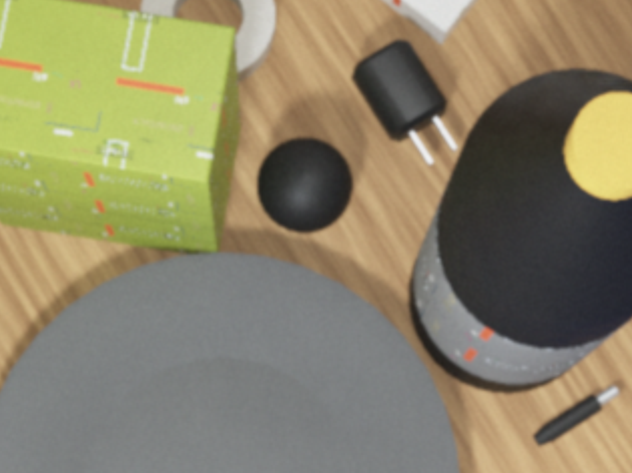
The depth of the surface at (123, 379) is 905 millimeters.
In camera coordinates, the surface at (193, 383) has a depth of 907 millimeters.
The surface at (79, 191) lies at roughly 815 millimeters from the camera.
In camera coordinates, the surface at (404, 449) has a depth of 895 millimeters.
